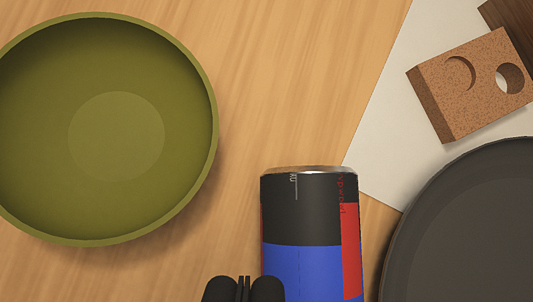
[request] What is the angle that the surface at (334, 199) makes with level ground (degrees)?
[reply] 11 deg
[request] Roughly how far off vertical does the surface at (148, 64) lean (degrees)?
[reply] 51 deg
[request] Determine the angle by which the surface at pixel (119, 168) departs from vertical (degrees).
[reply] 90 deg
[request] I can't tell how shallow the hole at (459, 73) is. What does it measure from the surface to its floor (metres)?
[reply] 0.005 m
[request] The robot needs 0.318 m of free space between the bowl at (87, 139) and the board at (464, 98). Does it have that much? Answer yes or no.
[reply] no
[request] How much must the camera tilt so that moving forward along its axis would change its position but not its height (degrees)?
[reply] 78 deg
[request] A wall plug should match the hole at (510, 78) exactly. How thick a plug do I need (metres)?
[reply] 0.028 m
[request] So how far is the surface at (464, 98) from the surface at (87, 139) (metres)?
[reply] 0.296 m
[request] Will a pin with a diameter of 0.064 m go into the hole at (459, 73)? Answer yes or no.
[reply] no
